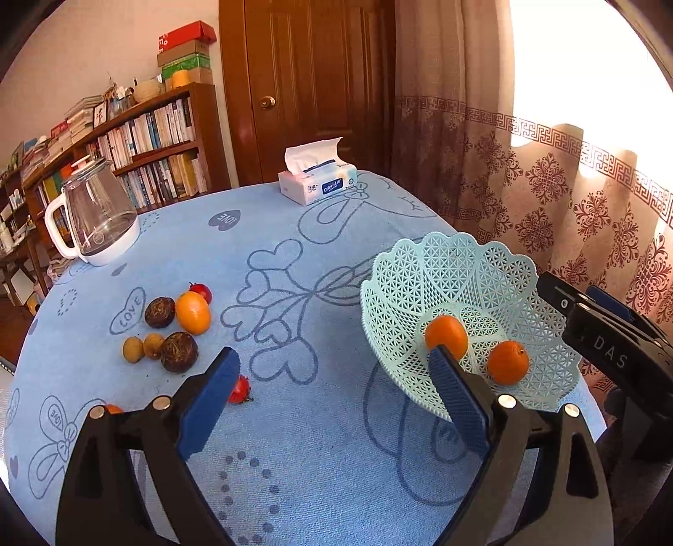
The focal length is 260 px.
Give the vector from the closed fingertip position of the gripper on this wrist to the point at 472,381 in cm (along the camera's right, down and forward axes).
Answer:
(5.0, 0.3, -5.3)

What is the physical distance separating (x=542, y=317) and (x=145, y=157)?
4.579ft

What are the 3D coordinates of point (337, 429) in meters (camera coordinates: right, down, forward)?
(0.003, 0.116, 0.173)

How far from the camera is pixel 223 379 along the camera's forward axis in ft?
0.302

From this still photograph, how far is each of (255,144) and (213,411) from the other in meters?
1.293

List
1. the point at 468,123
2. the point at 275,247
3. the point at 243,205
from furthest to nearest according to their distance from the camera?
the point at 468,123 > the point at 243,205 > the point at 275,247

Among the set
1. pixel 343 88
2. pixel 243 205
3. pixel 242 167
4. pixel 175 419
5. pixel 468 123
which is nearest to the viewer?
pixel 175 419

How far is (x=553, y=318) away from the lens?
0.612 feet

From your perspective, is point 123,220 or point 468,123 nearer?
point 123,220

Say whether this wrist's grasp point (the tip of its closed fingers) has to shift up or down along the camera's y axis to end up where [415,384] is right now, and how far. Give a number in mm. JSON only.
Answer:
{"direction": "down", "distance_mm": 41}

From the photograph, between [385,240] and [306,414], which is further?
[385,240]

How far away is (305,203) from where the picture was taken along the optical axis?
17.48 inches

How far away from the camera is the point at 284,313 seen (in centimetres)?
26.2

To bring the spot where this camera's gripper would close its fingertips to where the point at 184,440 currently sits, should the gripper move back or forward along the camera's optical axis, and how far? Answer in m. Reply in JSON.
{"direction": "back", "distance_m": 0.074}

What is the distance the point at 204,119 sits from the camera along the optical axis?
86.8 centimetres

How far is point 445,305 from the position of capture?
0.853 ft

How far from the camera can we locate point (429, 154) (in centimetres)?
82.2

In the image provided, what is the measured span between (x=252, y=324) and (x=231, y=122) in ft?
3.880

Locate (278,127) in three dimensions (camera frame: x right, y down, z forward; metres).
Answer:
(-0.261, -0.715, 1.075)

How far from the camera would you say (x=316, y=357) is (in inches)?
8.78

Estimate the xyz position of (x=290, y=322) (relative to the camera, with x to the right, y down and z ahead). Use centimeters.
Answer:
(-4.3, 4.5, 25.5)

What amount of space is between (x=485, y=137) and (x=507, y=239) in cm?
39.3

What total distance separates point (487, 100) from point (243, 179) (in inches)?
45.78

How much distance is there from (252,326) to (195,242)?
0.214 m

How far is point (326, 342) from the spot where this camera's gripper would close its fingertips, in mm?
107

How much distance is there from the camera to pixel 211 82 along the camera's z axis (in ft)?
2.793
